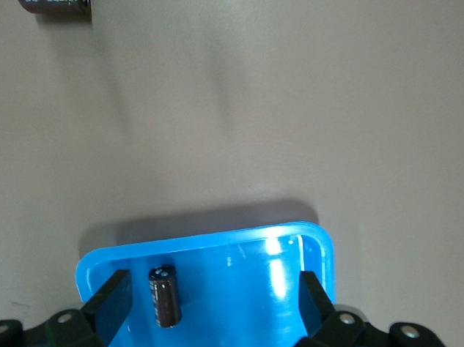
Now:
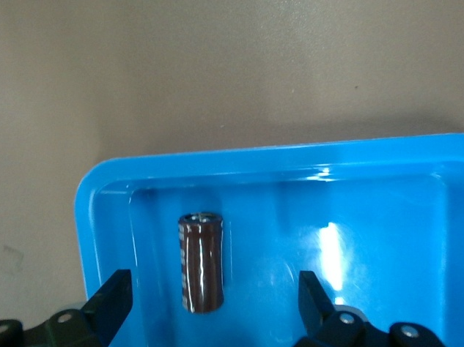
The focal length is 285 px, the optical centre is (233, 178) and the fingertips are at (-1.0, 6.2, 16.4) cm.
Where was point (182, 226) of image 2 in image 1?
[152, 282]
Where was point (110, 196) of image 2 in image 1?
[100, 269]
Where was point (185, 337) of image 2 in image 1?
[159, 340]
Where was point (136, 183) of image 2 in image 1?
[117, 259]
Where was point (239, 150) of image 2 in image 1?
[181, 238]
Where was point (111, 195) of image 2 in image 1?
[100, 268]
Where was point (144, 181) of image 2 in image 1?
[122, 259]
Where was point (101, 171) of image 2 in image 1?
[91, 257]
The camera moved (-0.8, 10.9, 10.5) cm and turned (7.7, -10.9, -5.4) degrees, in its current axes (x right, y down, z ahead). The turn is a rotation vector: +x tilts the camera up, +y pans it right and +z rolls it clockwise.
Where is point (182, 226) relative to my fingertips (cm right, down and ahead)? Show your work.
Match in image 1: (152, 282)
Lens distortion: small
Without the rotation = (152, 282) rotated by (-7.7, 10.9, 5.4) degrees = (194, 317)
Disparity in y = 317 − 226 = 91 px
Pixels from centre = 317 − 178 = 139 px
Depth = (focal length × move down − pixels from centre × move ahead) ÷ disparity = (285 × 10.9 − 139 × 10.5) ÷ 91 = (3106.5 − 1459.5) ÷ 91 = 1647 ÷ 91 = 18.1 cm
Right of the camera = (x − centre x) × depth ÷ focal length = (182 − 233) × 18.1 ÷ 285 = -3.2 cm
Down from the camera = (y − centre y) × depth ÷ focal length = (226 − 178) × 18.1 ÷ 285 = 3.0 cm
Offset = (right, down, depth) − fingertips = (-3.2, 3.0, 18.1) − (-1.0, 6.2, 16.4) = (-2.2, -3.2, 1.7) cm
Between the fingers? no
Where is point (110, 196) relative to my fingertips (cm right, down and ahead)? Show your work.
Match in image 1: (100, 269)
Lens distortion: small
Without the rotation = (100, 269) rotated by (-7.7, 10.9, 5.4) degrees = (147, 295)
Disparity in y = 295 − 196 = 99 px
Pixels from centre = 295 − 178 = 117 px
Depth = (focal length × move down − pixels from centre × move ahead) ÷ disparity = (285 × 10.9 − 117 × 10.5) ÷ 99 = (3106.5 − 1228.5) ÷ 99 = 1878 ÷ 99 = 19.0 cm
Right of the camera = (x − centre x) × depth ÷ focal length = (110 − 233) × 19.0 ÷ 285 = -8.2 cm
Down from the camera = (y − centre y) × depth ÷ focal length = (196 − 178) × 19.0 ÷ 285 = 1.2 cm
Offset = (right, down, depth) − fingertips = (-8.2, 1.2, 19.0) − (-1.0, 6.2, 16.4) = (-7.2, -5.0, 2.6) cm
Between the fingers? no
